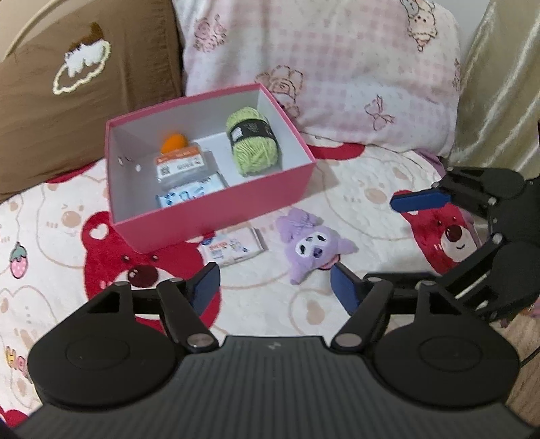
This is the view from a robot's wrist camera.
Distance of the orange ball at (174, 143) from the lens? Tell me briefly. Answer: Roughly 0.422 metres.
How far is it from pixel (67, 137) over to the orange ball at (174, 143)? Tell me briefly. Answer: About 0.225 metres, straight-line.
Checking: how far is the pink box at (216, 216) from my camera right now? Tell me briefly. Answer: That's 0.348 metres.
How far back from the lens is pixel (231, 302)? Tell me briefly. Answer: I'd estimate 0.340 metres.
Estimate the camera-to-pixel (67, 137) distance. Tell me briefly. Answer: 0.347 metres, roughly.
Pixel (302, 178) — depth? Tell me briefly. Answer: 0.367 metres or so.
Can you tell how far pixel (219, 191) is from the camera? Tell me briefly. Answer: Maybe 0.295 metres.
